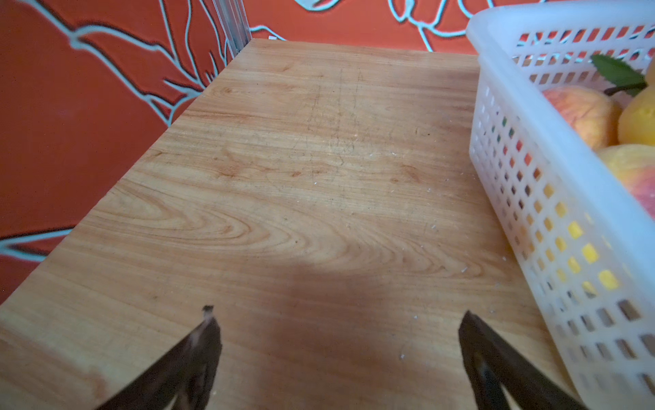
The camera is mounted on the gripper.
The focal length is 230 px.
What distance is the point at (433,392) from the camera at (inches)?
5.1 inches
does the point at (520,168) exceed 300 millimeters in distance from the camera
No
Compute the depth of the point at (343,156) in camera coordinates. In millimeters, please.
239 millimeters
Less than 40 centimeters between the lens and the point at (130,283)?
Yes
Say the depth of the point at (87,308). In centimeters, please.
16.8 centimeters
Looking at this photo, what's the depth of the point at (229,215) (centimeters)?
20.6 centimeters
